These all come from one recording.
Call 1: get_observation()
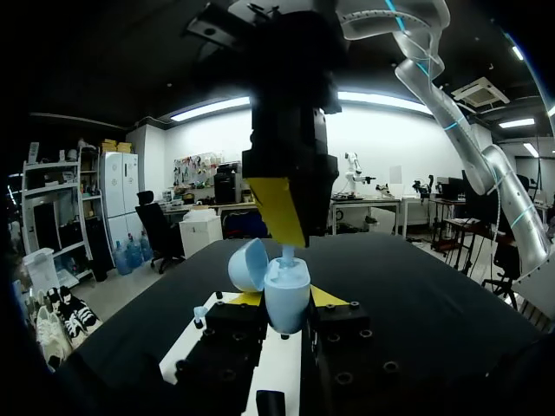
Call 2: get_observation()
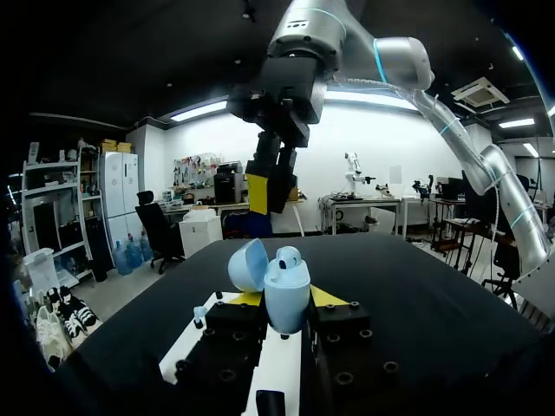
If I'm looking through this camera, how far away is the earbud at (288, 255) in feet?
0.3
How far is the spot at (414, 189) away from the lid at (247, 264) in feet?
10.6
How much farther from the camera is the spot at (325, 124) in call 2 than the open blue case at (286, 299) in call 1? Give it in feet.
9.2
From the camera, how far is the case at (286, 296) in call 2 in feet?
0.3
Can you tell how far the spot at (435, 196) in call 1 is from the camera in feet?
7.5
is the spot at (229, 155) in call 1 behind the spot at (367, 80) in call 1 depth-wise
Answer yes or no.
Yes.
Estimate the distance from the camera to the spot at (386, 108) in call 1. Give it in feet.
9.0
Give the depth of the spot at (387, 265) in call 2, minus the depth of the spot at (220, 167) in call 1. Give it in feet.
-7.7
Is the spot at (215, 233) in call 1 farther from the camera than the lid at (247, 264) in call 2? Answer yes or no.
Yes.
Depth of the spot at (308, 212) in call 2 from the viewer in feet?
10.2
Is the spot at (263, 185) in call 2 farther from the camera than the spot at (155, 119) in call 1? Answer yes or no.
No.
